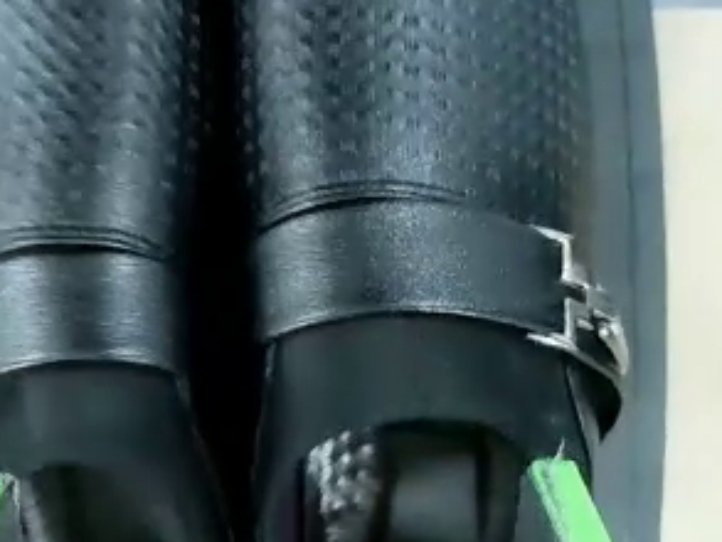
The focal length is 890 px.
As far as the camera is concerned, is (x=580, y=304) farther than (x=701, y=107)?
No

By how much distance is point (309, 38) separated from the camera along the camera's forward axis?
0.166m

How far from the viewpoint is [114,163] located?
0.159 meters

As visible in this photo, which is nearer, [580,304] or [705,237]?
[580,304]

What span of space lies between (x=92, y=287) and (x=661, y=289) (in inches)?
6.28

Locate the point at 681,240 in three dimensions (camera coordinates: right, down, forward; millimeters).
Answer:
(124, -11, 331)

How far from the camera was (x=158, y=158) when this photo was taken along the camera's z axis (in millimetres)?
163

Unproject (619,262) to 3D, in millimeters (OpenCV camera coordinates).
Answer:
(71, -2, 239)

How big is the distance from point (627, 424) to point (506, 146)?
118 millimetres

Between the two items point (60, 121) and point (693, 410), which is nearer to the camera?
point (60, 121)

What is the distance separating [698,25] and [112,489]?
0.298 metres

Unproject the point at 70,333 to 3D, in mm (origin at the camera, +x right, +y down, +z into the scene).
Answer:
(-49, 11, 146)

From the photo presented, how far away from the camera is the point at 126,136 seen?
16.1cm

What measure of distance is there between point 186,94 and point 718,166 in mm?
240

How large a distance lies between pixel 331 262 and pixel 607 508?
0.482ft

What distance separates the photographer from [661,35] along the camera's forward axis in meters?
0.337

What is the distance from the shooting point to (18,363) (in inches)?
5.65

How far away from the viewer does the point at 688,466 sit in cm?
32.5

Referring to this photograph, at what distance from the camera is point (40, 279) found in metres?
0.149

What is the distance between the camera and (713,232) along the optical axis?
0.332m

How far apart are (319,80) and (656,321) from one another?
0.131 meters
